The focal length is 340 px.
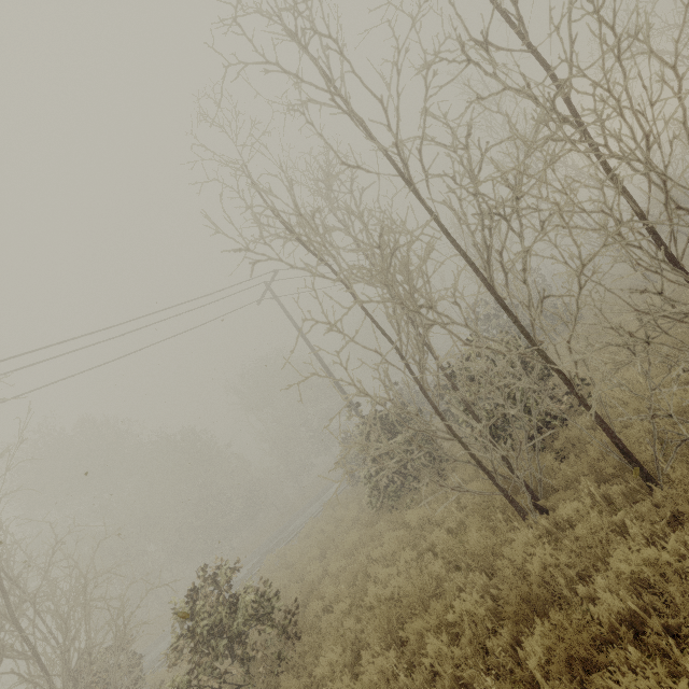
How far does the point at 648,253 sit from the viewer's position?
4000 millimetres

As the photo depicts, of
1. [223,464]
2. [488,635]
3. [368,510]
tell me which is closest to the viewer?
[488,635]

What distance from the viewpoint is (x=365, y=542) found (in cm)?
1092

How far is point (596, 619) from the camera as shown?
390cm

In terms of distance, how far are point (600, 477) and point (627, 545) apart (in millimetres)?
2011

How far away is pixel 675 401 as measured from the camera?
603 cm

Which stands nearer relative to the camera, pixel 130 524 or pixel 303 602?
pixel 303 602

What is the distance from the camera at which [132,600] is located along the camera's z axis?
80.7ft

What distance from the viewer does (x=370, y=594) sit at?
716cm

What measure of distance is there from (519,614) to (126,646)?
12.2 meters

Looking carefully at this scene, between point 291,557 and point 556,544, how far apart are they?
12186 millimetres

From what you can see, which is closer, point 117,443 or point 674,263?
point 674,263

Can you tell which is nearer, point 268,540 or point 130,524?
point 268,540

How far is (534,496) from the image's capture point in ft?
22.2

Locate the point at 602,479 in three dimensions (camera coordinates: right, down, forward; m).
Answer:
(4.64, 2.43, 6.20)

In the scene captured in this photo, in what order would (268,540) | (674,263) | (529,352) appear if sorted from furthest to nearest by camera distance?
(268,540) > (529,352) > (674,263)

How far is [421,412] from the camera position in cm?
1337

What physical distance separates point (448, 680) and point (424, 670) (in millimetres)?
503

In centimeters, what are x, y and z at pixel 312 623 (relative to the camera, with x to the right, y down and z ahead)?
(-73, 640, 789)

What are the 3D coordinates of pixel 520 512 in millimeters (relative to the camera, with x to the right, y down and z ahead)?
(3331, 3188, 6520)

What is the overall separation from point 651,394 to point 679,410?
133 cm

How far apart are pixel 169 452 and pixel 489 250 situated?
34463 mm
